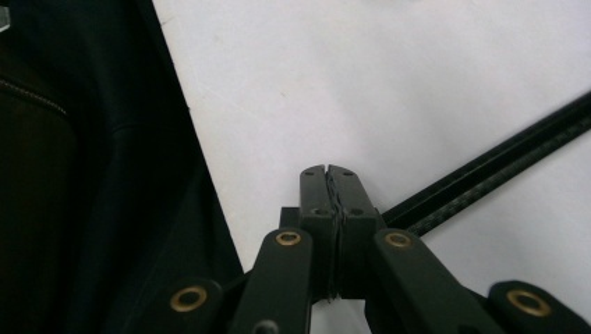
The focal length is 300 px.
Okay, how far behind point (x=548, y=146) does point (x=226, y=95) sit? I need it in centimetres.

2.6 cm, approximately.

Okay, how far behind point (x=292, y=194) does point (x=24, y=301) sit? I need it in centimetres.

4.5 cm, approximately.

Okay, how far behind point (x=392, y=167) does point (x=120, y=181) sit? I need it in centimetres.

8.4 cm, approximately.

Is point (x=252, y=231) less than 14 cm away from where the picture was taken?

Yes

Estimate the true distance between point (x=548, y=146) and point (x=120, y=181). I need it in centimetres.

Best guess: 22.1 cm.

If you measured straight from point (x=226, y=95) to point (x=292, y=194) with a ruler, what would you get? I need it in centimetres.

That's roughly 5.3 cm.

